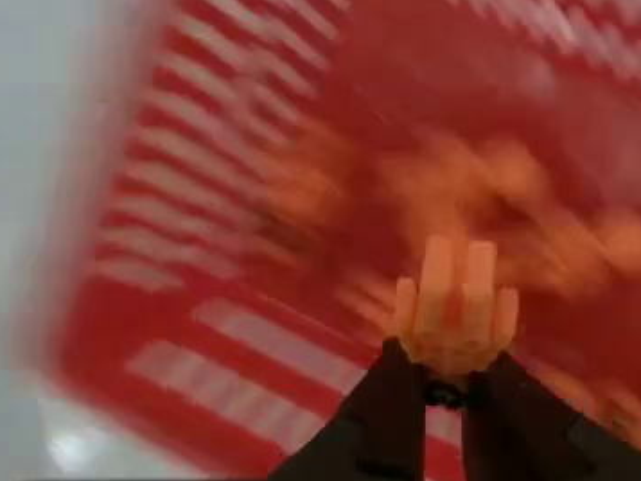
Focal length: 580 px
Of point (539, 291) and point (582, 437), the one sitting further away is point (539, 291).
Of point (99, 345) and point (333, 24), the camera is closer to point (333, 24).
The depth of point (440, 121) is 5.1 in.
The range from the camera to point (526, 189) is 4.9 in.
From the lens, point (175, 327) is about 6.0 in away.
